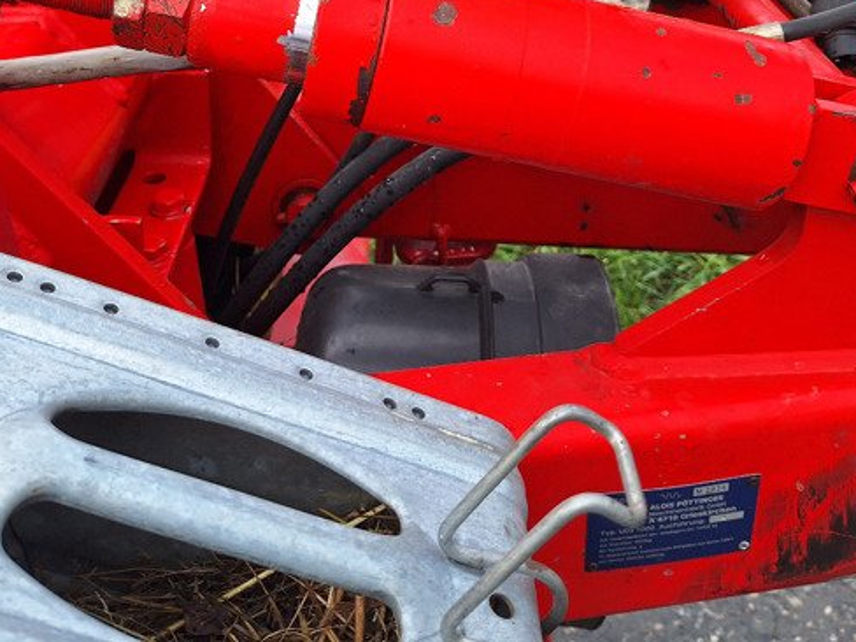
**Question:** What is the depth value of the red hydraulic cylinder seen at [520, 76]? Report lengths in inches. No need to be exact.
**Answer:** 36

